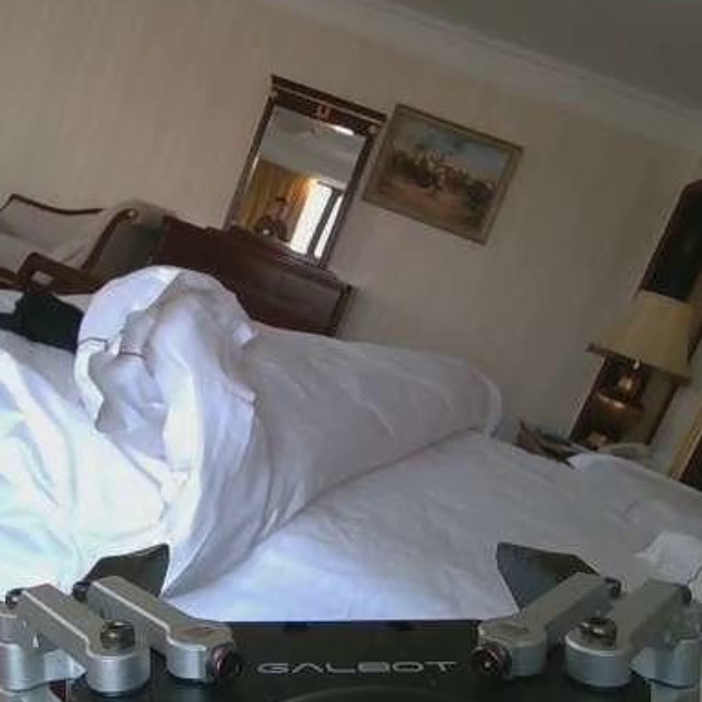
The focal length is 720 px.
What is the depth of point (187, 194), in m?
4.54
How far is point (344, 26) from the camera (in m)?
4.29
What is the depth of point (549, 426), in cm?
440.5
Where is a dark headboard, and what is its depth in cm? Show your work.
Pixel: (289, 293)
Edges: (163, 230), (341, 320)
Size in pixels = √((341 - 163)² + (320 - 230)²) = 199 px
Actual size ≈ 114.3 cm
Distance from the camera = focal length · actual size / size in pixels = 720 · 114.3 / 199 = 413.5 cm
